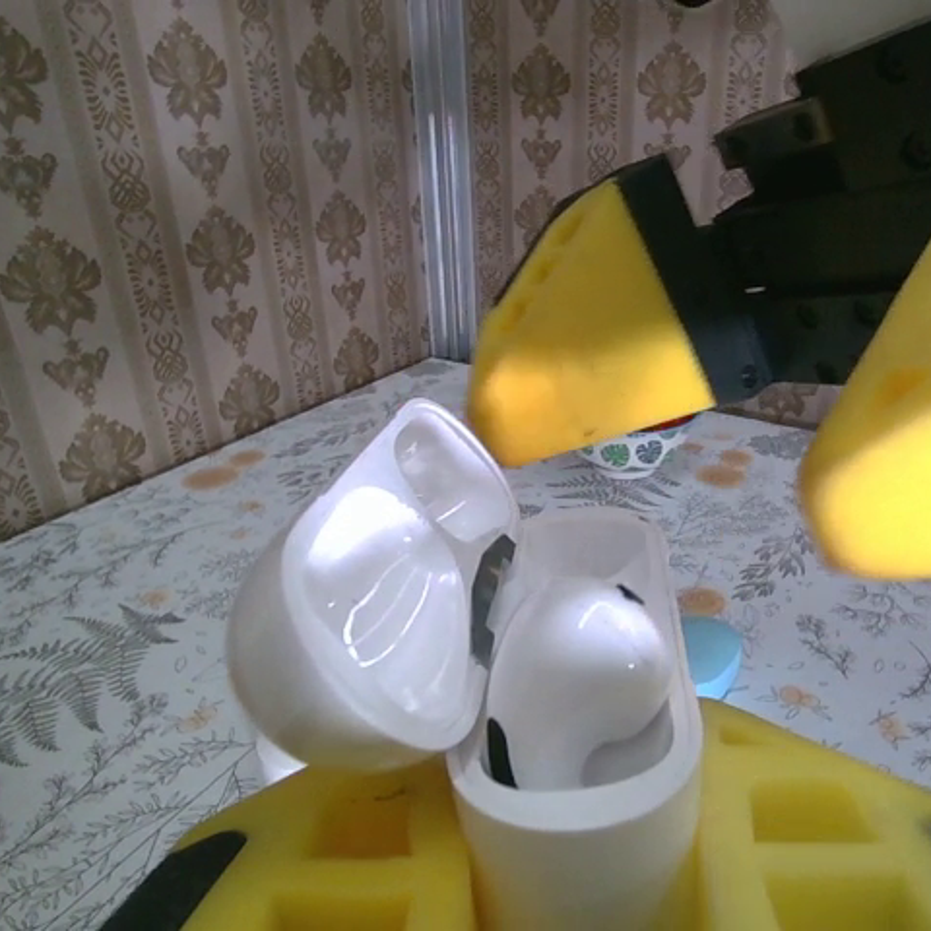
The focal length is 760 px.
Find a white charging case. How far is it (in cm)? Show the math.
Pixel: (586, 815)
Edge pixels: (280, 535), (697, 807)
Apparent span = √((697 − 280)² + (807 − 535)²) = 498 px
Physical span ≈ 3.8 cm
Distance from the camera = focal length × physical span ÷ apparent span = 760 × 3.8 ÷ 498 = 5.8 cm
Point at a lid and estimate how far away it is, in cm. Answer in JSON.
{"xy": [353, 623], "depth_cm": 5.7}
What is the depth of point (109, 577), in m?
0.48
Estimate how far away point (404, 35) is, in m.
0.77
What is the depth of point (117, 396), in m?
0.58
